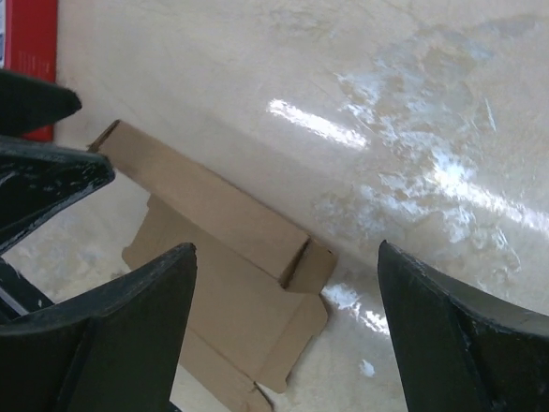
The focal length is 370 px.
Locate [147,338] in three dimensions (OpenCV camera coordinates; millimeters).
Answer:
(-34, 36, 101)

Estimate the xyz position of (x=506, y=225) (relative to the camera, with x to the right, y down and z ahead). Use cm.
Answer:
(13.0, 1.1, 20.1)

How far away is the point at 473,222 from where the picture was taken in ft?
0.680

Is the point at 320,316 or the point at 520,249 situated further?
the point at 320,316

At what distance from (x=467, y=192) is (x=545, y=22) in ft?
0.337

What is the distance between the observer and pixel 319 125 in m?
0.246

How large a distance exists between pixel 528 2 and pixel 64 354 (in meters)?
0.267

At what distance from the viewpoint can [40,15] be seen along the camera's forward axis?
0.334 m

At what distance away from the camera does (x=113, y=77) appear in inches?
12.55

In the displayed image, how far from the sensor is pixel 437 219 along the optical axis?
0.705 feet

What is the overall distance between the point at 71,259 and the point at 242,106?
0.204 metres

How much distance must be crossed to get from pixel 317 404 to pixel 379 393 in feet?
0.138

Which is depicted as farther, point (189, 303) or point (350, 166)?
point (350, 166)

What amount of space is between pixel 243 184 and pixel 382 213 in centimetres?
10.0

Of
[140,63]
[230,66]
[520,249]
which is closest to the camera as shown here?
[520,249]

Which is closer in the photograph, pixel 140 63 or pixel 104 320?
pixel 104 320

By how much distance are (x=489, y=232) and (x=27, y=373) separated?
21.8 centimetres

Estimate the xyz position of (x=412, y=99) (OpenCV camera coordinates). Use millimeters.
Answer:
(85, -66, 224)

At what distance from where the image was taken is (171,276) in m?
0.120

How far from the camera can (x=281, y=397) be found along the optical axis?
24.8cm

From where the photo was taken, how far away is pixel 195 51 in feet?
0.944

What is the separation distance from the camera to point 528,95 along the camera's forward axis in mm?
199

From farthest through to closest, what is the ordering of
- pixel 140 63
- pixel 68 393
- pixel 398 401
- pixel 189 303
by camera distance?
pixel 140 63 → pixel 398 401 → pixel 189 303 → pixel 68 393
